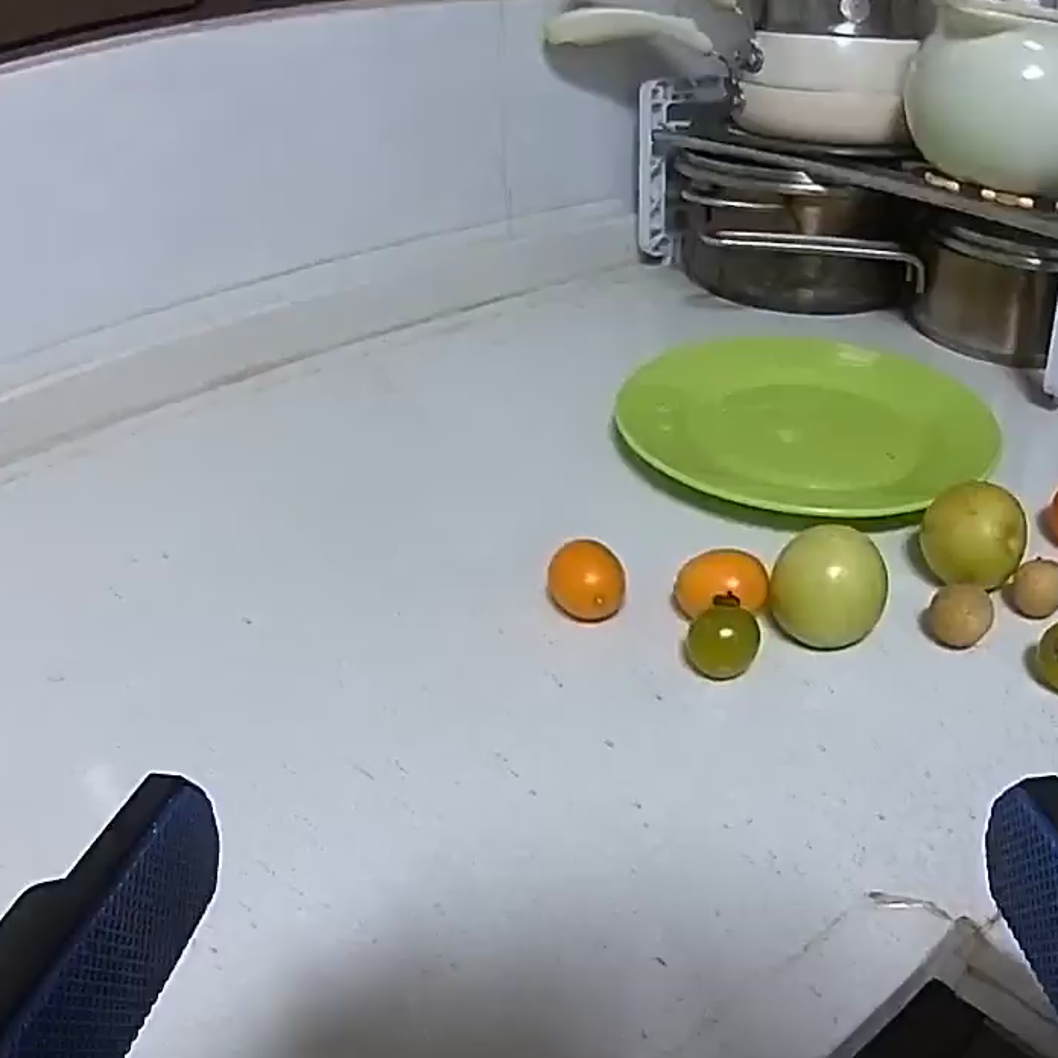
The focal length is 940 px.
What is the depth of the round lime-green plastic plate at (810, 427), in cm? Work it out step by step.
Actual size ≈ 22.1 cm
Edge pixels: (614, 418), (1001, 437)
Size in the image = √((1001 - 614)² + (437 - 418)²) = 387 px
Distance = focal length × actual size / size in the image = 940 × 22.1 / 387 = 53.7 cm
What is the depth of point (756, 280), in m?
0.71
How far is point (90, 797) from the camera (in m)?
0.31
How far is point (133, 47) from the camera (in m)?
0.49
